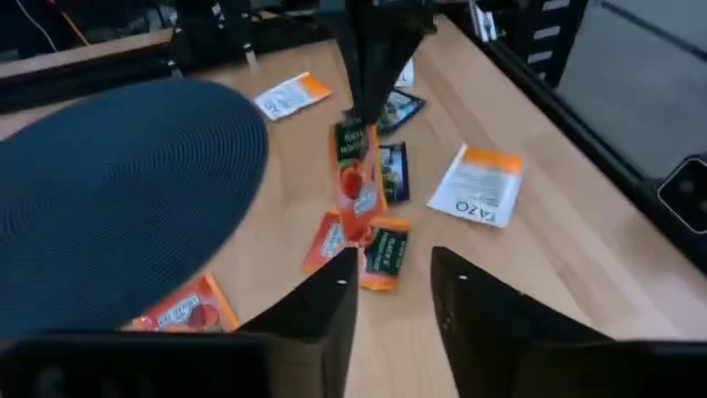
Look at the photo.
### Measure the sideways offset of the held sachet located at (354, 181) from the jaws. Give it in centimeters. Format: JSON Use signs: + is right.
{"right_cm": -1.2}

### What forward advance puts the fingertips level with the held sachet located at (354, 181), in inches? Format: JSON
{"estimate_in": 5.4}

